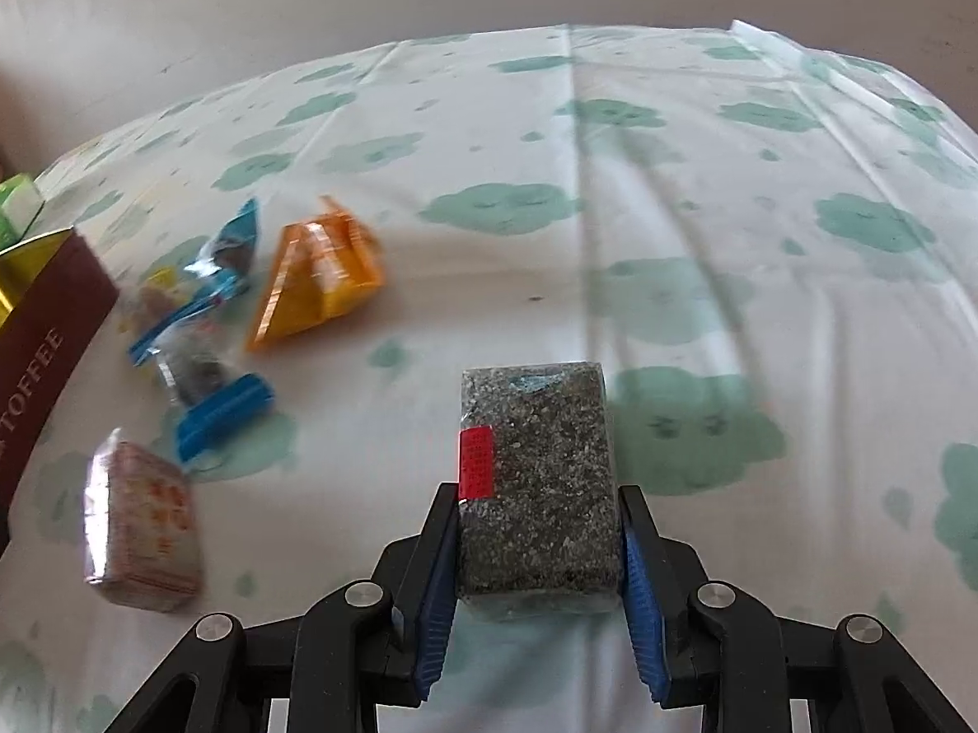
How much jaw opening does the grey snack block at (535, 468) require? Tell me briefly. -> Around 34 mm, I'd say.
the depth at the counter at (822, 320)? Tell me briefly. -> Roughly 167 mm.
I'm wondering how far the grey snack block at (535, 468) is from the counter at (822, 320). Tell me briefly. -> About 127 mm, straight-line.
